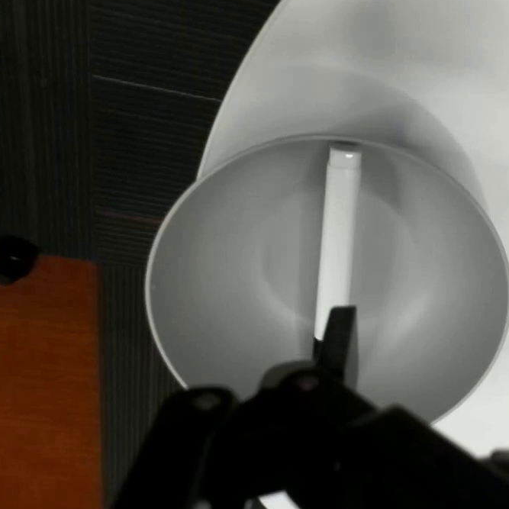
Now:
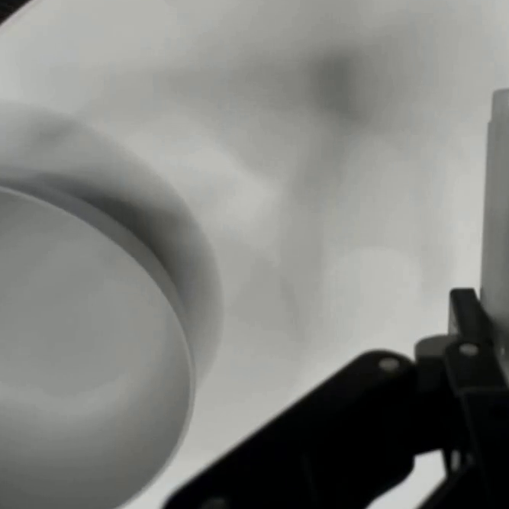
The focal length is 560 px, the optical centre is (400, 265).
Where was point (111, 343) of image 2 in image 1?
[398, 276]
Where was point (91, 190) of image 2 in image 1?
[372, 138]
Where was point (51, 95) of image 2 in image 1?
[334, 53]
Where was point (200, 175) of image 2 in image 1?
[466, 106]
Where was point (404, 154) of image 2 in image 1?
out of view
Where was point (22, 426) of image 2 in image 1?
hidden
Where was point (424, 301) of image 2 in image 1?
out of view
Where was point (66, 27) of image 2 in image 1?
out of view
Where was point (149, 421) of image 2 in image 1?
[448, 340]
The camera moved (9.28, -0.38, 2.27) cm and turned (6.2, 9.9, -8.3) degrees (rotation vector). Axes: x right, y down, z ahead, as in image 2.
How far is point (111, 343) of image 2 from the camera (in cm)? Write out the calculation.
Match in image 1: (398, 276)
Lens distortion: small
With the camera's turn undone = (398, 276) rotated by (-6.2, -9.9, 8.3) degrees = (294, 330)
Shift in x = 294 - 111 = 183 px
Pixels from centre = 294 - 400 = -106 px
Depth = (focal length * move right - pixels from centre * move ahead) / shift = (560 * 9.28 - (-106) * 2.27) / 183 = (5196.8 - (-240.62)) / 183 = 5437.42 / 183 = 29.7 cm
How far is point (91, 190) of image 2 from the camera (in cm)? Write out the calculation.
Match in image 1: (372, 138)
Lens distortion: small
With the camera's turn undone = (372, 138) rotated by (-6.2, -9.9, 8.3) degrees = (289, 189)
Shift in x = 289 - 91 = 198 px
Pixels from centre = 289 - 400 = -111 px
Depth = (focal length * move right - pixels from centre * move ahead) / shift = (560 * 9.28 - (-111) * 2.27) / 198 = (5196.8 - (-251.97)) / 198 = 5448.77 / 198 = 27.5 cm
